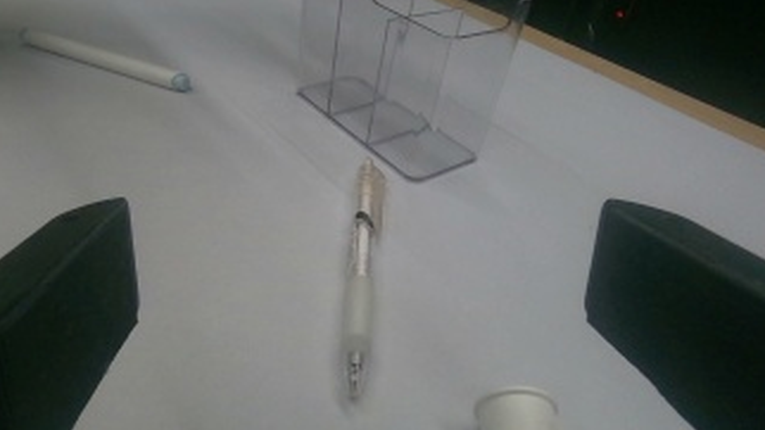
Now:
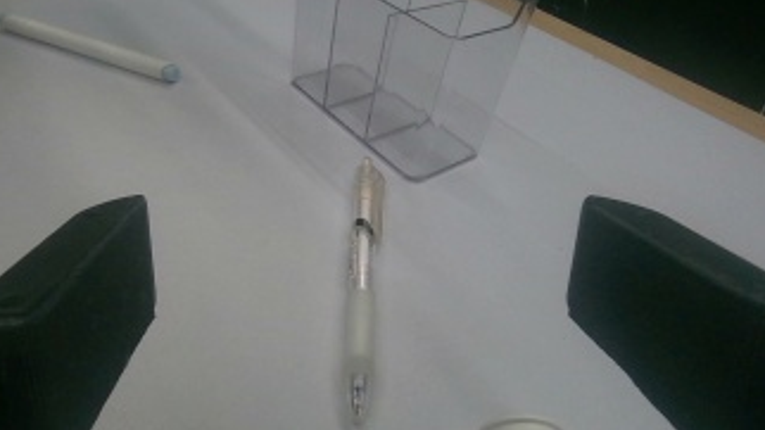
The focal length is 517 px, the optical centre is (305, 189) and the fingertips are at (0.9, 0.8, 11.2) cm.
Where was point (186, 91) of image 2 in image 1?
[195, 99]
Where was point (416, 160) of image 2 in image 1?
[417, 162]
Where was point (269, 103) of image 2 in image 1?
[275, 110]
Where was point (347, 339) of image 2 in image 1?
[345, 321]
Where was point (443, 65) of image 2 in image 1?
[439, 65]
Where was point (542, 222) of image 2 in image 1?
[543, 220]
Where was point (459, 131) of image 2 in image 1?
[459, 137]
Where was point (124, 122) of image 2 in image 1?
[135, 126]
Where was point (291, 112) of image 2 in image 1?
[296, 119]
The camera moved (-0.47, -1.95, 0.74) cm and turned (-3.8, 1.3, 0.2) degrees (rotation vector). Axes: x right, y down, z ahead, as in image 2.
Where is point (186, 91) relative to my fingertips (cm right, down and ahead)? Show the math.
Match in image 1: (195, 99)
Lens distortion: small
Without the rotation = (195, 99) rotated by (3.8, -1.3, -0.2) degrees = (181, 63)
Disparity in y = 63 − 91 = -28 px
Pixels from centre = 63 − 189 = -126 px
Depth = (focal length × move down − pixels from centre × move ahead) ÷ disparity = (517 × (-1.95) − (-126) × 0.74) ÷ (-28) = (-1008.15 − (-93.24)) ÷ (-28) = -914.91 ÷ (-28) = 32.7 cm
Right of the camera = (x − centre x) × depth ÷ focal length = (186 − 305) × 32.7 ÷ 517 = -7.5 cm
Down from the camera = (y − centre y) × depth ÷ focal length = (91 − 189) × 32.7 ÷ 517 = -6.2 cm
Offset = (right, down, depth) − fingertips = (-7.5, -6.2, 32.7) − (0.9, 0.8, 11.2) = (-8.4, -7.0, 21.5) cm
Between the fingers? no
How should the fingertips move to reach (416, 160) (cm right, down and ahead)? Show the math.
Match in image 1: (417, 162)
Lens distortion: small
Without the rotation = (417, 162) rotated by (3.8, -1.3, -0.2) degrees = (405, 127)
Disparity in y = 127 − 160 = -33 px
Pixels from centre = 127 − 189 = -62 px
Depth = (focal length × move down − pixels from centre × move ahead) ÷ disparity = (517 × (-1.95) − (-62) × 0.74) ÷ (-33) = (-1008.15 − (-45.88)) ÷ (-33) = -962.27 ÷ (-33) = 29.2 cm
Right of the camera = (x − centre x) × depth ÷ focal length = (416 − 305) × 29.2 ÷ 517 = 6.3 cm
Down from the camera = (y − centre y) × depth ÷ focal length = (160 − 189) × 29.2 ÷ 517 = -1.6 cm
Offset = (right, down, depth) − fingertips = (6.3, -1.6, 29.2) − (0.9, 0.8, 11.2) = (5.4, -2.4, 18.0) cm
Between the fingers? no
